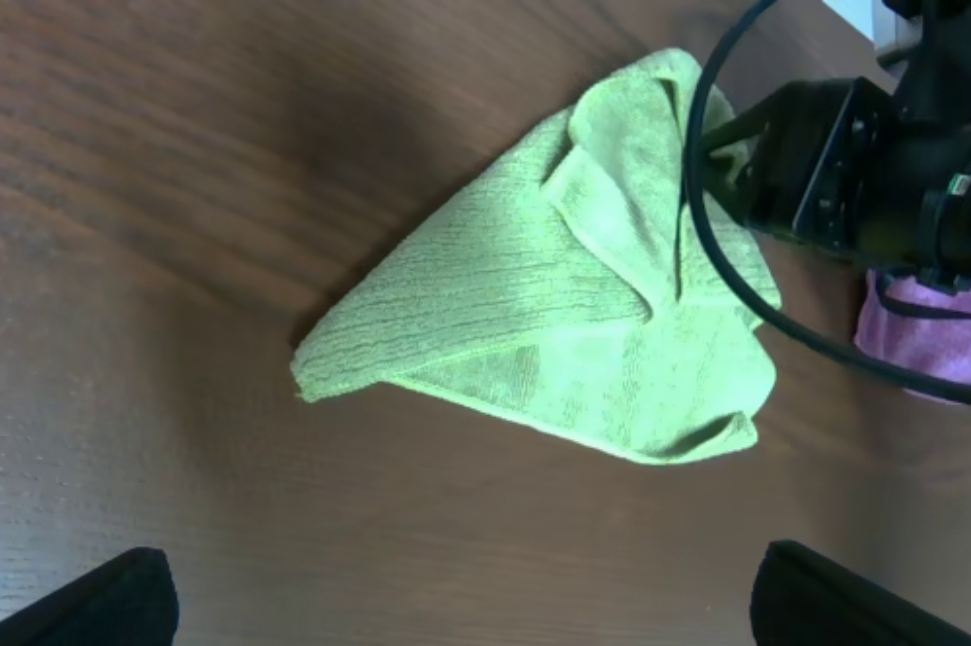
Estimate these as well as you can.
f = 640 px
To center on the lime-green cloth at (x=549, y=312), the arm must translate right.
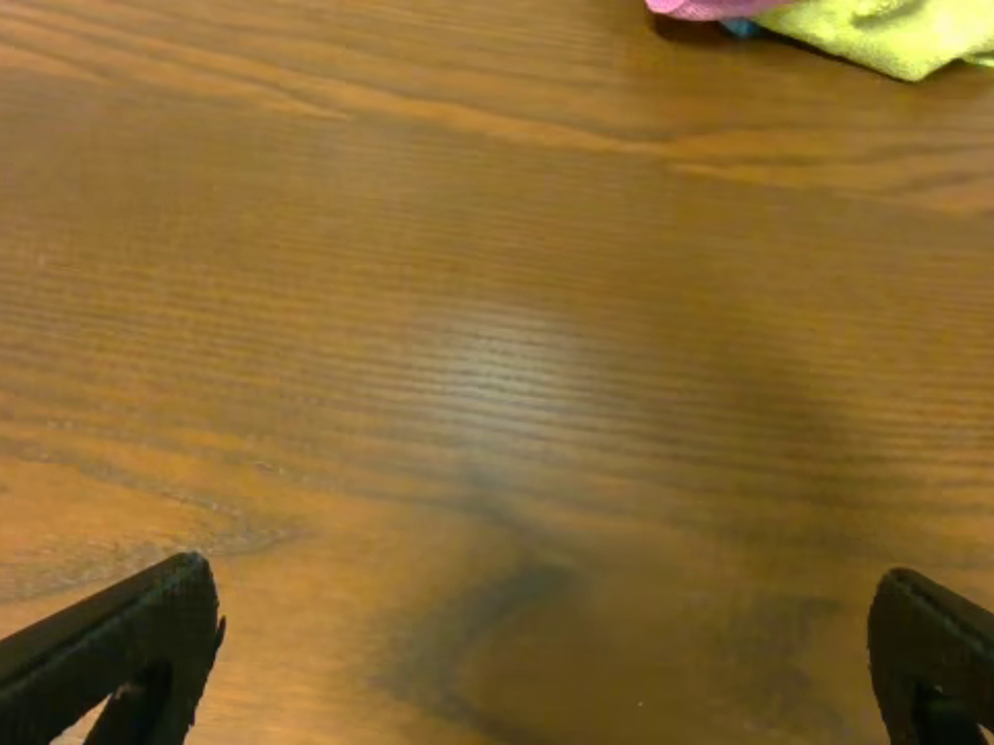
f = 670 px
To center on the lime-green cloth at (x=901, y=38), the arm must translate right.
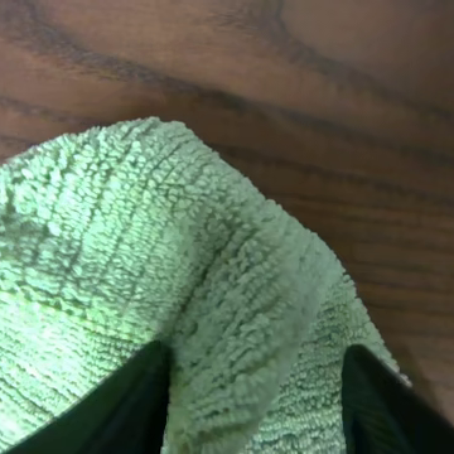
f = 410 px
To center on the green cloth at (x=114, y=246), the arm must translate left.
